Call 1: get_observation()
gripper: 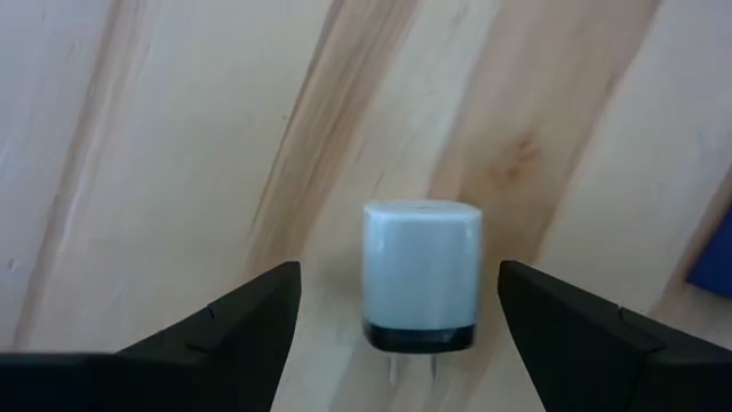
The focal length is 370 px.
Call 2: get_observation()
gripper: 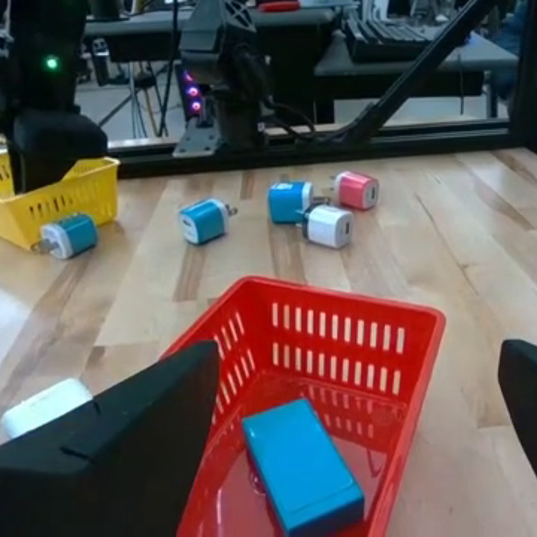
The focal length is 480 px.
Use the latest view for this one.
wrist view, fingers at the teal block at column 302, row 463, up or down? Down
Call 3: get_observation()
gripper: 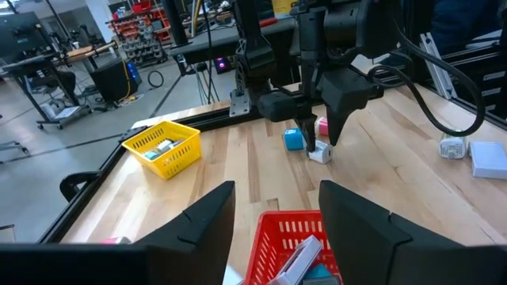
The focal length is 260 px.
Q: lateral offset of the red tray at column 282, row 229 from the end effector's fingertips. 0.02m right
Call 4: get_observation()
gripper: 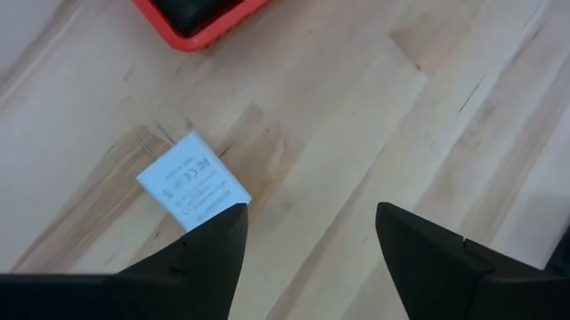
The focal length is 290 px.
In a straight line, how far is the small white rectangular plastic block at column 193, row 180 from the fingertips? 0.07m
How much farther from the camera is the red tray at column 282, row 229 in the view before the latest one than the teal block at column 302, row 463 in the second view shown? 0.07m
